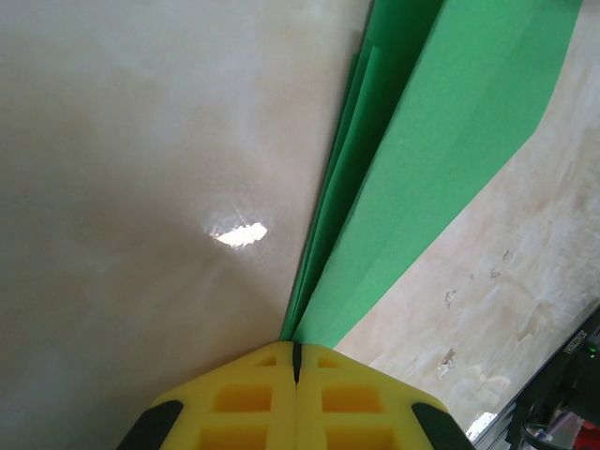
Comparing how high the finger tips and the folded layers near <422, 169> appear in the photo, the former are lower.
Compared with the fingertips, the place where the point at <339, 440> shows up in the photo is lower.
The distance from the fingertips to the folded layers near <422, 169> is 6.2 centimeters.
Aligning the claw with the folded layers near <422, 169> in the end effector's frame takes 3.4 centimeters to the right and 4.2 centimeters up.
